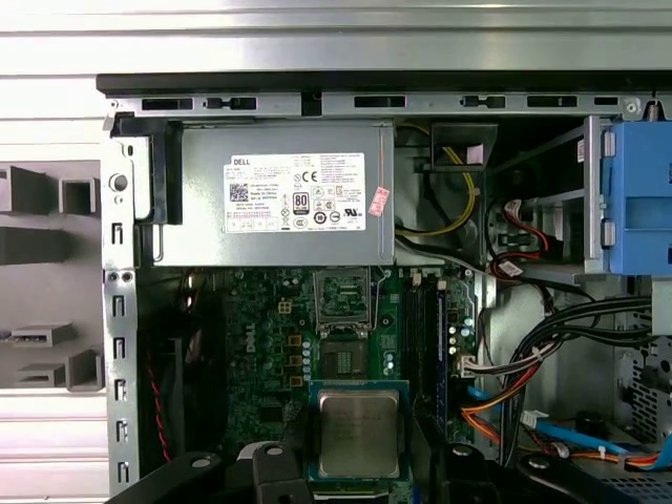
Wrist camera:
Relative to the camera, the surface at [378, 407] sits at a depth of 15.1 centimetres.
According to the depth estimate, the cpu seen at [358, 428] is 15.2 centimetres from the camera.
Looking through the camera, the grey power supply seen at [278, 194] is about 22.9 centimetres away.
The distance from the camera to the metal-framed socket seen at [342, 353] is 37.3 centimetres.
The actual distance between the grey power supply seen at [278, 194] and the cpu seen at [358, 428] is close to 13.1 centimetres.
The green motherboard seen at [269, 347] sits 37.3 centimetres from the camera.
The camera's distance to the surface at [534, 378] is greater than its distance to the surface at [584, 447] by 6.3 centimetres.
